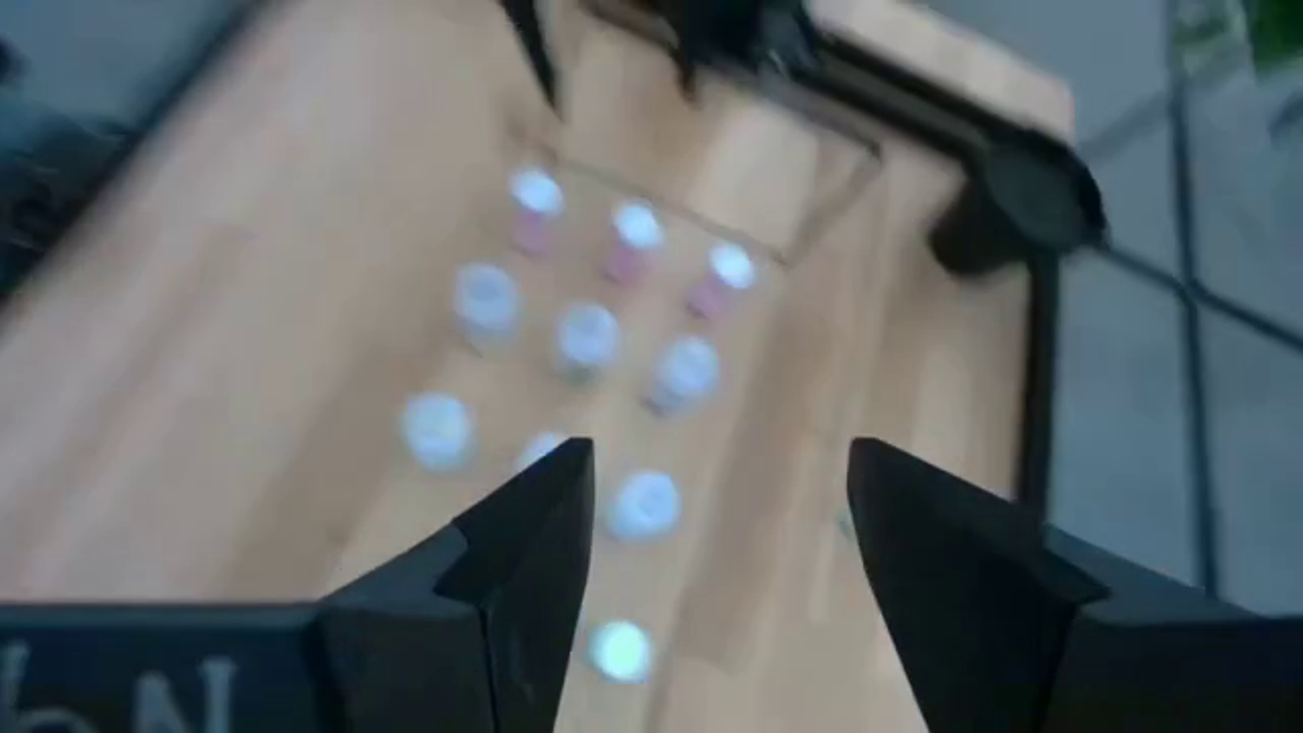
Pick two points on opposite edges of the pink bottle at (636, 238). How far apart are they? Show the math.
True size ≈ 5.4 cm
Edge pixels: (628, 281), (643, 203)
Size in the image = √((643 − 628)² + (281 − 203)²) = 79 px
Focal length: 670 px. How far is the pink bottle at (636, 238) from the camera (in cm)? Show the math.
Depth = focal length × true size / size in the image = 670 × 5.4 / 79 = 45.8 cm
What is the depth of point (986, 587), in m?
0.070
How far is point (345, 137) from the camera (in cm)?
51.7
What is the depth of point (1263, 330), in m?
2.148
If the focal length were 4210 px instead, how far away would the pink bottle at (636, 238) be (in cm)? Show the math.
Depth = focal length × true size / size in the image = 4210 × 5.4 / 79 = 287.8 cm
